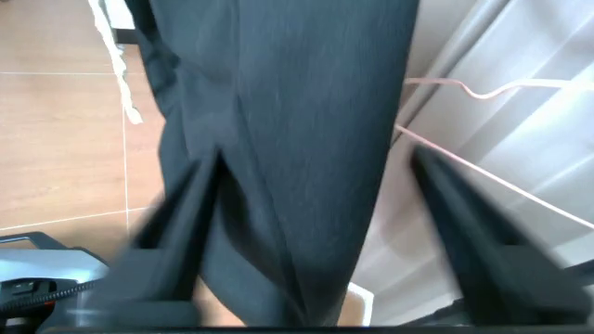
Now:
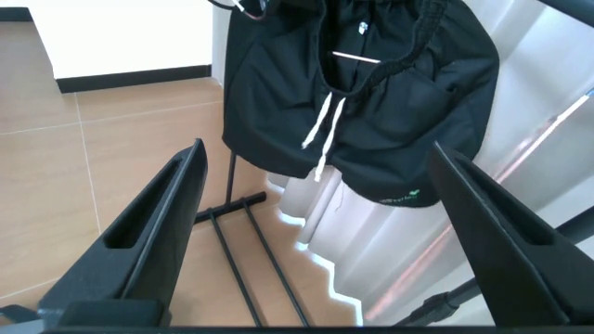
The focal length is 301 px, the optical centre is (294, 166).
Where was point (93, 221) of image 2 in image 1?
[121, 169]
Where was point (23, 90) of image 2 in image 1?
[74, 34]
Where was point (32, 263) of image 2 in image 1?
[60, 198]
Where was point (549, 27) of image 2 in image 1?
out of view
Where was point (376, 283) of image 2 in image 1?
[390, 280]
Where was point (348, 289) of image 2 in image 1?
[359, 280]
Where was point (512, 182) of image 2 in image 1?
[573, 193]
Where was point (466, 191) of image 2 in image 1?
on the gripper
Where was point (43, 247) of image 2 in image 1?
[72, 185]
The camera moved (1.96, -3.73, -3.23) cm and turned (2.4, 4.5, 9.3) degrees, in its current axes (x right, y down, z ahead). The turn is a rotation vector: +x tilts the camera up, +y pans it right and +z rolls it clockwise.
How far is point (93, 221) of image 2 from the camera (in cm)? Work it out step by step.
Same point in image 1: (121, 169)
Lens distortion: small
Without the rotation = (121, 169) rotated by (-2.4, -4.5, -9.3) degrees = (91, 213)
Disparity in y = 213 - 221 = -8 px, too small to triangulate
Estimated depth ≈ 117.6 cm
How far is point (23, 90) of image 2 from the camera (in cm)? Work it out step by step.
Same point in image 1: (74, 34)
Lens distortion: small
Without the rotation = (74, 34) rotated by (-2.4, -4.5, -9.3) degrees = (20, 81)
Disparity in y = 81 - 90 = -9 px, too small to triangulate
Estimated depth ≈ 152.5 cm
